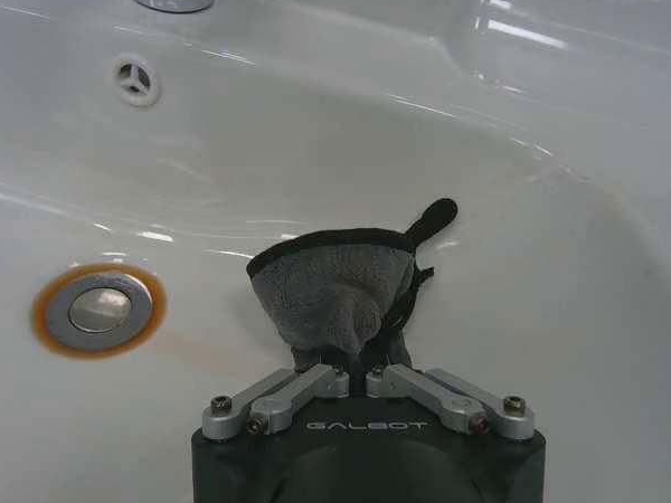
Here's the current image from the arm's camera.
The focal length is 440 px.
Which of the two, the towel at <330, 288> or the spot at pixel <246, 75>, is further from the camera?
The spot at pixel <246, 75>.
Determine whether the glossy white ceramic washbasin at <514, 123> is positioned at a distance of less than 500 millimetres from the camera.
Yes.
Estimate how far from the lens the drain at <98, 309> is. No need to be exact.
256 millimetres.
Give the depth of the spot at pixel <116, 394> relative to the camera. No need to be exact.
232 millimetres.
i need the depth for the spot at pixel <83, 58>
No need to be exact.
244 millimetres.
Now find how far the drain at <98, 309> is from the towel at <330, 288>. No need to be exact.
148 millimetres.
